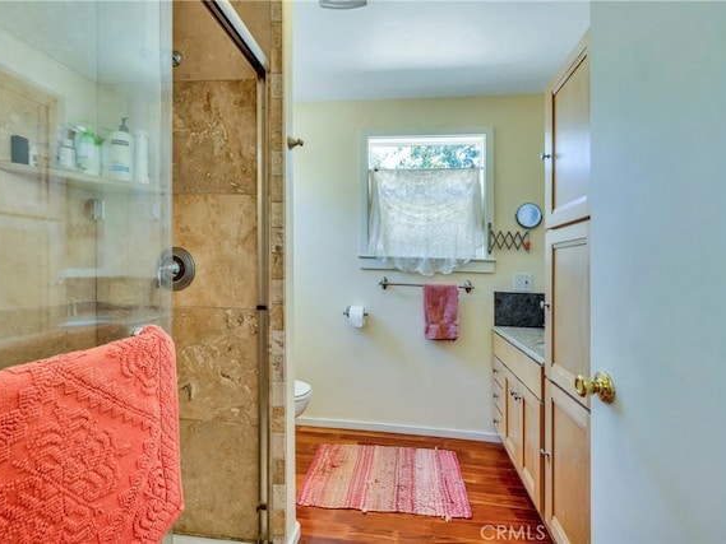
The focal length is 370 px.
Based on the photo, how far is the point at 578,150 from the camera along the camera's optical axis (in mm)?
1311

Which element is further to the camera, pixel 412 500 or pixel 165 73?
pixel 412 500

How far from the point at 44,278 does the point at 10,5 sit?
24.0 inches

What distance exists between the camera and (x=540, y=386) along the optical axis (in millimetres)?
1674

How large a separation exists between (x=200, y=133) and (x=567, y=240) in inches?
59.7

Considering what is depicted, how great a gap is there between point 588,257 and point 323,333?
6.57ft

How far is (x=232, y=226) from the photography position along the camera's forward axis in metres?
1.55

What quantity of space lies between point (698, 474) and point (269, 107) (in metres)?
1.59

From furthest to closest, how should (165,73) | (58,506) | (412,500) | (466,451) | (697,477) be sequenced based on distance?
1. (466,451)
2. (412,500)
3. (165,73)
4. (697,477)
5. (58,506)

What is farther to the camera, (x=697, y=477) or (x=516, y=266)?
(x=516, y=266)

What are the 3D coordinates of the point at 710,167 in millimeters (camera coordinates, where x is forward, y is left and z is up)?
(559, -508, 153)

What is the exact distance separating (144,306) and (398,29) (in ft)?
6.25

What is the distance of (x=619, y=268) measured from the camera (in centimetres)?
81

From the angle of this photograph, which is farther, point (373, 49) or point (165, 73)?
point (373, 49)

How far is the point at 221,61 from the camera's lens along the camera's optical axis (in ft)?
4.95

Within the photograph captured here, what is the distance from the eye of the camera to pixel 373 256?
2.78 m

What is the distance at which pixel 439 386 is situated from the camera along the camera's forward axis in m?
2.74

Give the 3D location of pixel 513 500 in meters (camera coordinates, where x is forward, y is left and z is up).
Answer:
(1.97, -0.79, -1.20)

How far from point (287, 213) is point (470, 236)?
1592 millimetres

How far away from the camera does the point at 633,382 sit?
0.76 m

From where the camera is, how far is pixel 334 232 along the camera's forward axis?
112 inches

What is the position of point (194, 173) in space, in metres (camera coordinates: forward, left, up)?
(1.56, 0.71, 0.42)

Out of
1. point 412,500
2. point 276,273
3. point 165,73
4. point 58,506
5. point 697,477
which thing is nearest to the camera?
point 58,506
